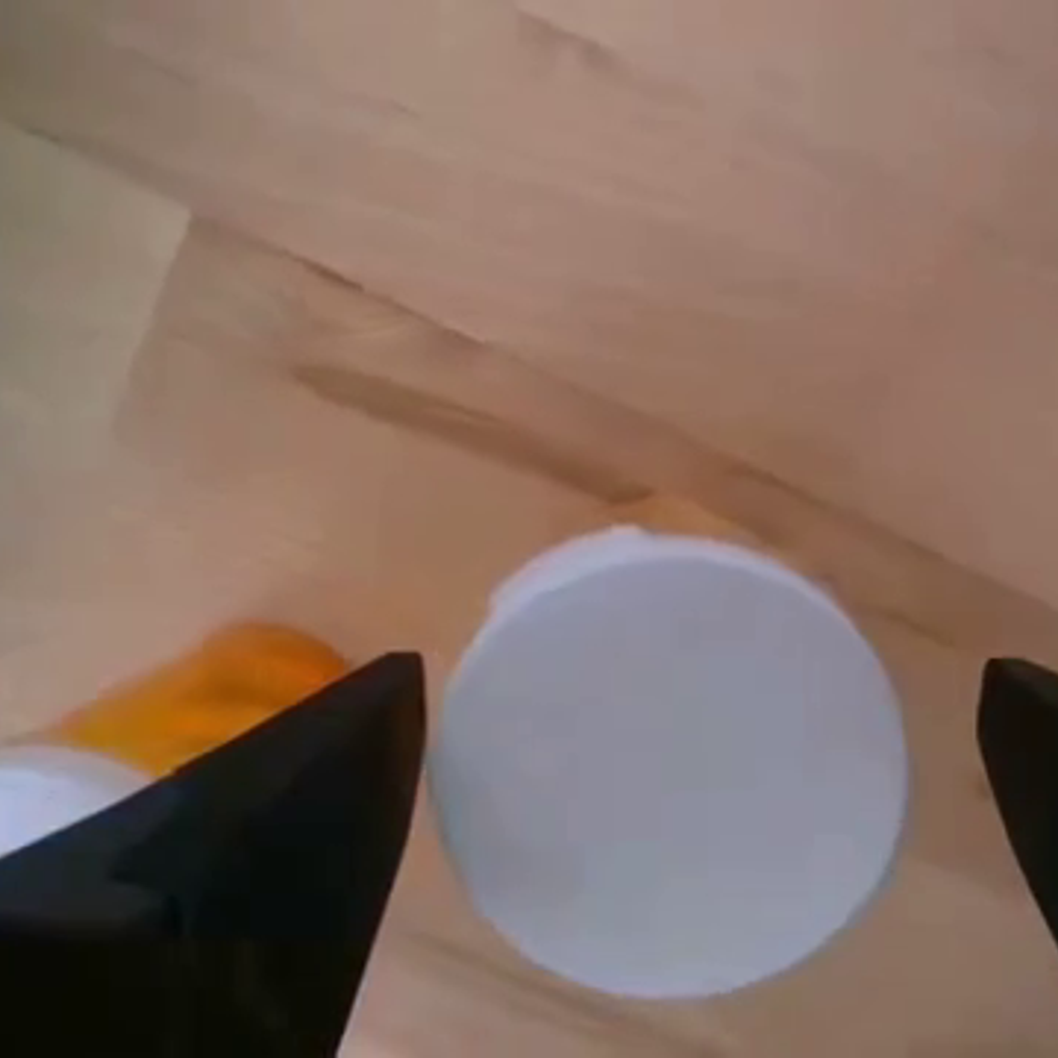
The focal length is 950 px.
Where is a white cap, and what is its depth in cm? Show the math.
Position in the image: (668, 753)
Edge pixels: (441, 711), (900, 826)
Size in pixels = √((900 - 441)² + (826 - 711)²) = 473 px
Actual size ≈ 4.4 cm
Distance = focal length × actual size / size in pixels = 950 × 4.4 / 473 = 8.8 cm
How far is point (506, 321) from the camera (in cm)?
14.8
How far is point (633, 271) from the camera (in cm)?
14.6
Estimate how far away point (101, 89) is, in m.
0.144
